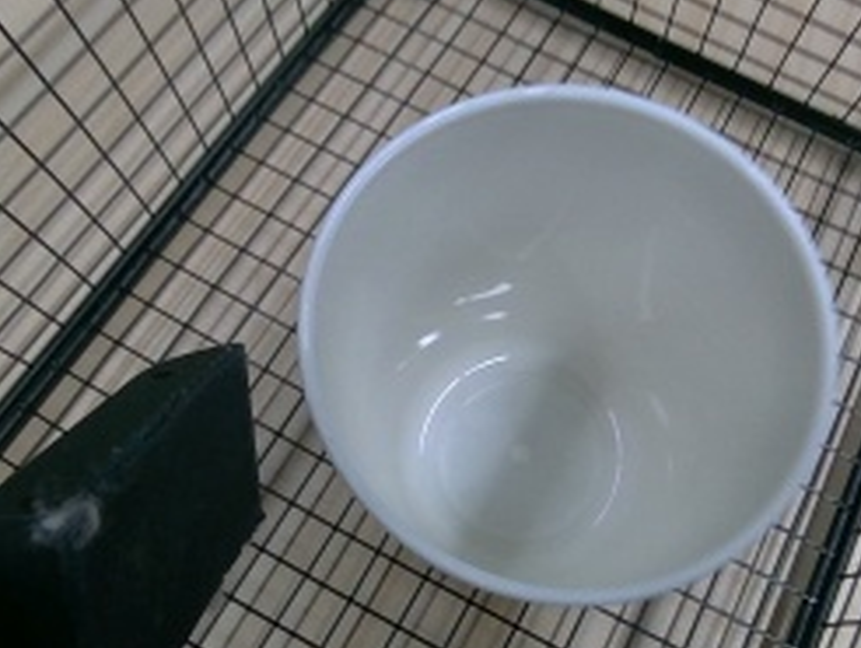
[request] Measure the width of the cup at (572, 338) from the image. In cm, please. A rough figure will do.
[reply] 7 cm
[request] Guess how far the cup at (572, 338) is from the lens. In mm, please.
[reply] 190 mm
